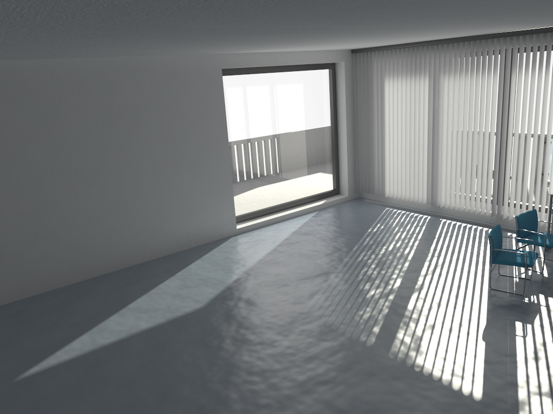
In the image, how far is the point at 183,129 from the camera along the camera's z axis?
784cm

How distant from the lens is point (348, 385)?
4.39 m

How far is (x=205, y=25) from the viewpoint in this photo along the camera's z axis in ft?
12.3

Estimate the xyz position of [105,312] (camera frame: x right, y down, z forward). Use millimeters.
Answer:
(-2196, 1359, 6134)

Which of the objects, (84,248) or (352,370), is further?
(84,248)

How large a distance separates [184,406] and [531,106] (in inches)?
262

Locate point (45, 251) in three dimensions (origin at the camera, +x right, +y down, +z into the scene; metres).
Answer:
(-3.29, 0.63, 6.81)

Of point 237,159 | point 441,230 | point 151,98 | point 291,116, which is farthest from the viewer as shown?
point 291,116

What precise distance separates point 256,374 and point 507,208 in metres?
5.68

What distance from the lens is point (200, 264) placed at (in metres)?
7.54

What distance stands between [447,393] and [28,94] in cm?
611

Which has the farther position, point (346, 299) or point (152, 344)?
point (346, 299)

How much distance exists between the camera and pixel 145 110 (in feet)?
24.2

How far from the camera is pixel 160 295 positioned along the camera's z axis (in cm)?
654

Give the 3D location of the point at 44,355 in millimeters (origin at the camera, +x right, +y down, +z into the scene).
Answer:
(-2545, 1629, 5243)

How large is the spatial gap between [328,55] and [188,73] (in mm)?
3177

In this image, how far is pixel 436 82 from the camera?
867 cm

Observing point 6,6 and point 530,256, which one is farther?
point 530,256

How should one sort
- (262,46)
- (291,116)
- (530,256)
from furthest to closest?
(291,116) > (262,46) > (530,256)

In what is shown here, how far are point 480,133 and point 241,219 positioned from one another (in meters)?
4.55

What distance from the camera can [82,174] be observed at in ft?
22.8

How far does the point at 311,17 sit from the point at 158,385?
359cm

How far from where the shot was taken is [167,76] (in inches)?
296
